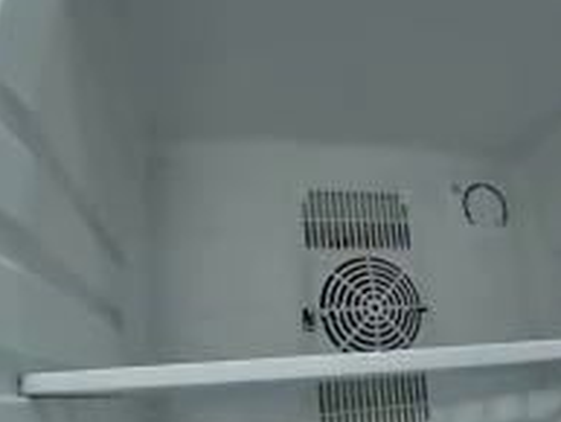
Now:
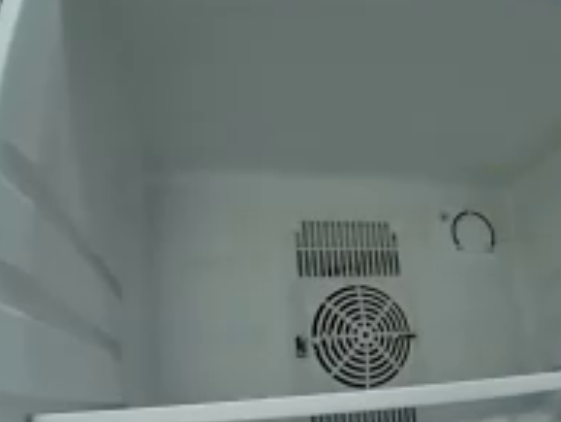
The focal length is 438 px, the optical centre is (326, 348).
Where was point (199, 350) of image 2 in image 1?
[202, 323]
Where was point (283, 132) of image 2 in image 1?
[290, 97]
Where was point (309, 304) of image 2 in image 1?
[317, 275]
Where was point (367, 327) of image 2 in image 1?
[377, 299]
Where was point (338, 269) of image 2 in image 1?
[347, 240]
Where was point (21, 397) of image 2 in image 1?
[12, 353]
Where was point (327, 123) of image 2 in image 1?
[335, 88]
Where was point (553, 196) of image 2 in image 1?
out of view
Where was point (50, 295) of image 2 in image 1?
[45, 251]
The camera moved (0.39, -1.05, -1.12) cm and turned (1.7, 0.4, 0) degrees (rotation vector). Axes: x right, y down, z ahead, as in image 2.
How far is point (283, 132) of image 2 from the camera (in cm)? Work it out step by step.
Match in image 1: (290, 97)
Lens distortion: too large to triangulate
Depth ≈ 29.5 cm
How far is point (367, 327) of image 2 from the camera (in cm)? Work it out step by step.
Match in image 1: (377, 299)
Lens distortion: small
With the camera's turn undone = (377, 299) rotated by (-1.7, -0.4, 0) degrees = (374, 312)
Parallax in y = 312 - 327 = -15 px
Pixels from centre = 312 - 348 = -36 px
Depth = (focal length * move down - pixels from centre * move ahead) / parallax = (438 * (-1.05) - (-36) * (-1.12)) / (-15) = (-459.9 - 40.32) / (-15) = -500.22 / (-15) = 33.3 cm
